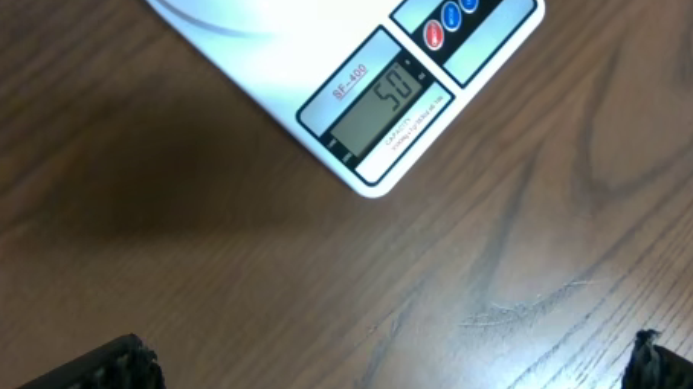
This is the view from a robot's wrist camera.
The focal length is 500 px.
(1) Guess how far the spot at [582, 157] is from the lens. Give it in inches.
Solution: It's roughly 10.8in from the lens.
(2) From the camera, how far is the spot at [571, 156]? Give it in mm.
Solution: Its depth is about 275mm.
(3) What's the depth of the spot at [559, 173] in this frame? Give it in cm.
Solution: Roughly 27.4cm from the viewpoint.
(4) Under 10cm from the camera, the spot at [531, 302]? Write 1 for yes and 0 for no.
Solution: 0
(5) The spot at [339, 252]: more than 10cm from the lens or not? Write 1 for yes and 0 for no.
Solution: 1
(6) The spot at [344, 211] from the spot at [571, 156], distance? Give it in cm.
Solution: Roughly 13.4cm in a straight line.
